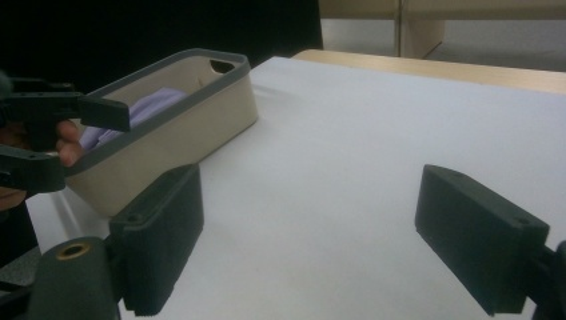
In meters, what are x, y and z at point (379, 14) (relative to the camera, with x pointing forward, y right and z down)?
(1.616, 0.544, -0.818)

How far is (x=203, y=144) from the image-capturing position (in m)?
0.378

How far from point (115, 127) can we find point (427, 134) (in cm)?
31.4

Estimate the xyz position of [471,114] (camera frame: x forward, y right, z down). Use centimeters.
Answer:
(33.4, 21.9, -5.3)

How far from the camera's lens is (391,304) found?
199 millimetres

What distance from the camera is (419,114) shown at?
35.7 cm

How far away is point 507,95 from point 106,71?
1008 millimetres

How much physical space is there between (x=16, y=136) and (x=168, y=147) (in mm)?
136

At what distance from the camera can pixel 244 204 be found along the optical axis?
0.305 metres

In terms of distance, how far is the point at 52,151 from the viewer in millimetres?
239

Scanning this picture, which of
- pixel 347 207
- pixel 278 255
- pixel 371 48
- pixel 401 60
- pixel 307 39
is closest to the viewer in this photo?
pixel 278 255

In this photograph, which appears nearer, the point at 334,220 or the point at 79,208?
the point at 334,220

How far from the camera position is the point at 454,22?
222.2 centimetres

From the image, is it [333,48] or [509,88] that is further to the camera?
[333,48]

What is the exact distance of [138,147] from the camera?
314mm

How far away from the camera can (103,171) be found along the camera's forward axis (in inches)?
11.70

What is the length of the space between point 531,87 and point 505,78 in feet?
0.128
